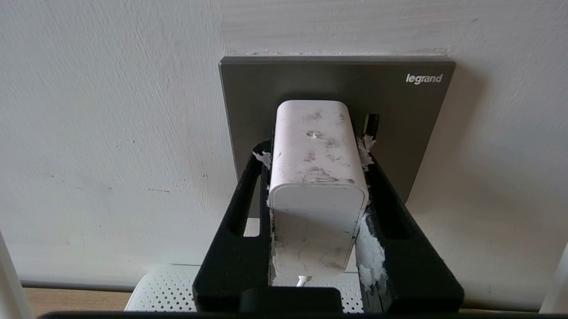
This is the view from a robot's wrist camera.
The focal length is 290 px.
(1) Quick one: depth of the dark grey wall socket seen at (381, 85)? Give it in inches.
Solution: 4.3 in.
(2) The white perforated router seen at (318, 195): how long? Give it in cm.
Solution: 6.7 cm.
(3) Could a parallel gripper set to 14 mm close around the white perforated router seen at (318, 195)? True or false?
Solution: False.
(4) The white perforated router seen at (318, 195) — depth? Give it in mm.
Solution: 87 mm.
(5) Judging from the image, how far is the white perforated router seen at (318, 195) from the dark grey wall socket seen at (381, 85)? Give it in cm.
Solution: 5.2 cm.
